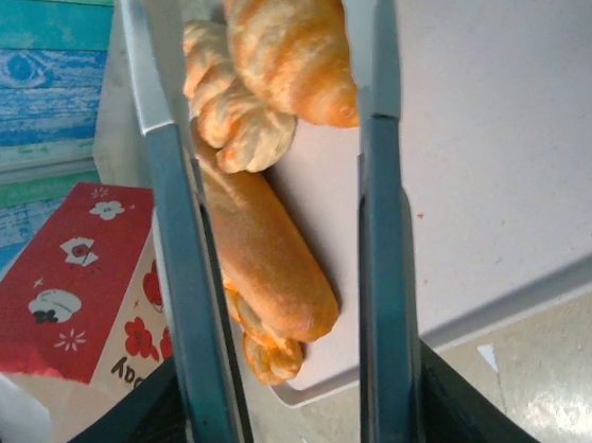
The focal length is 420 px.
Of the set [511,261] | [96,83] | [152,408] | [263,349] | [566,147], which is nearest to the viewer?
[152,408]

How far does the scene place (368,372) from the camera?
0.072m

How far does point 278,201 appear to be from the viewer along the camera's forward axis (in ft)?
0.951

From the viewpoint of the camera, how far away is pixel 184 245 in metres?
0.074

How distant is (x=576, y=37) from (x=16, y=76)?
0.719m

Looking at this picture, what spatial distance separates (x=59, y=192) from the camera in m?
0.891

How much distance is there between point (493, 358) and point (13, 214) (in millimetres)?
929

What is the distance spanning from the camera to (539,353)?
17.5 cm

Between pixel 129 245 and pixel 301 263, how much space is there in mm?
244

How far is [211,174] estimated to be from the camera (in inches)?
11.40

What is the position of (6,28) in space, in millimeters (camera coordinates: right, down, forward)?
(-371, -248, 527)

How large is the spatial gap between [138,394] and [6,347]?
0.335 meters

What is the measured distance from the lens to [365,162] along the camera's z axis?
0.260ft

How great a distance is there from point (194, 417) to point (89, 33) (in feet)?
2.141

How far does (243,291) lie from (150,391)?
0.213 m

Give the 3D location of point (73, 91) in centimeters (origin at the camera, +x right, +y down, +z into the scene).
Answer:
(-37.4, -21.9, 69.4)

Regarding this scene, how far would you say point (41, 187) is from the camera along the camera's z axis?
876 millimetres

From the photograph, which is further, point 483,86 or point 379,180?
point 483,86

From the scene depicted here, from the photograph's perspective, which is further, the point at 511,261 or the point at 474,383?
the point at 474,383

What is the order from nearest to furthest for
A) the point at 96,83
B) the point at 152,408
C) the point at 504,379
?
1. the point at 152,408
2. the point at 504,379
3. the point at 96,83

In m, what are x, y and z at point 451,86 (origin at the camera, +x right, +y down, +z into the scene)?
(0.066, -0.057, 0.175)

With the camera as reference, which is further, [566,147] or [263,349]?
[263,349]

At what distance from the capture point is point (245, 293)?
0.281 m
